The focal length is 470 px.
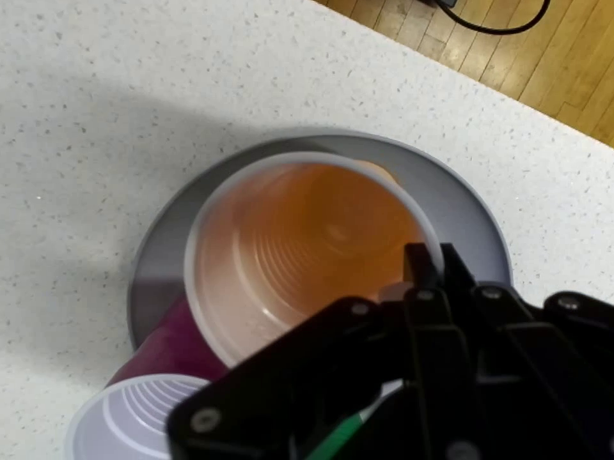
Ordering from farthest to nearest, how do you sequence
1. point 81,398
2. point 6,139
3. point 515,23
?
point 515,23
point 81,398
point 6,139

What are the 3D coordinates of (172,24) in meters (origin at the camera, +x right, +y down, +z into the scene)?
(-0.075, -0.115, 0.267)

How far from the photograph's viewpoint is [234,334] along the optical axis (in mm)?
192

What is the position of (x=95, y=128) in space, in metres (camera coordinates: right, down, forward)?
(-0.124, -0.060, 0.287)

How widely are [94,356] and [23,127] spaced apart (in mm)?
162

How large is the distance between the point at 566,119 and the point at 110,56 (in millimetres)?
1181

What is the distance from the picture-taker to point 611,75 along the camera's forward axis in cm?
110.6

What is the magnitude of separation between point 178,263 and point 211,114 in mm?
99

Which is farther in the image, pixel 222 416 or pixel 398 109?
pixel 398 109

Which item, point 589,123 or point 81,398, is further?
point 589,123

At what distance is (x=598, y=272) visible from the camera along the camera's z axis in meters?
0.337

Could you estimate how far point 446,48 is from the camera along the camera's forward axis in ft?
3.551

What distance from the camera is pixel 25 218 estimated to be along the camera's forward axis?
307 millimetres

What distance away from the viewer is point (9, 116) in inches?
11.16

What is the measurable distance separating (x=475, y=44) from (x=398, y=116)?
938 mm

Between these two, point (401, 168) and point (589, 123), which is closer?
point (401, 168)

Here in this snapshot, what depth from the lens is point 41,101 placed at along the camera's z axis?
11.06 inches

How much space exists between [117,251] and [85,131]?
0.257 feet

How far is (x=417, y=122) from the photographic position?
0.291 meters

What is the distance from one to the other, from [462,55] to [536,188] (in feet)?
2.945

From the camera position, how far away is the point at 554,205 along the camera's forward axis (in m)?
0.315

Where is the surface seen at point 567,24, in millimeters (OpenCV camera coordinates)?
(622, -492, 1062)

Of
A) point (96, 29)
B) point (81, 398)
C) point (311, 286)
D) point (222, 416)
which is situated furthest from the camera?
point (81, 398)
